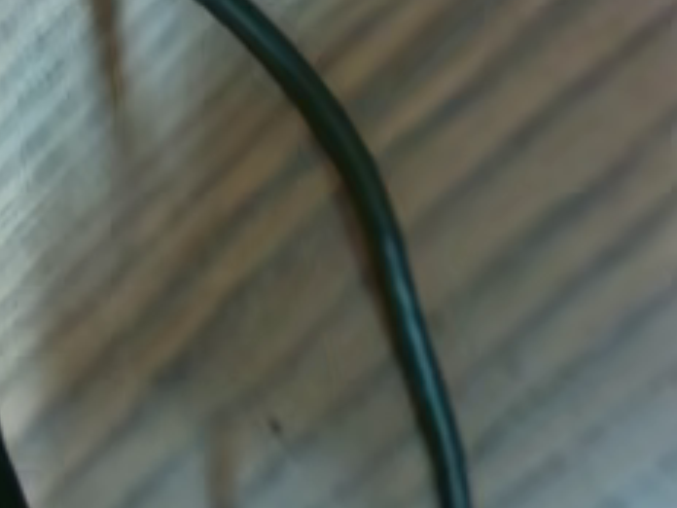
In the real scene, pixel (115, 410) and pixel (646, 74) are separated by 89mm, point to point.
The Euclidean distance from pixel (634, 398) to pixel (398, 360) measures 34mm.
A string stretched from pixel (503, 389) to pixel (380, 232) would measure 31mm.
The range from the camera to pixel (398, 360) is 148mm.
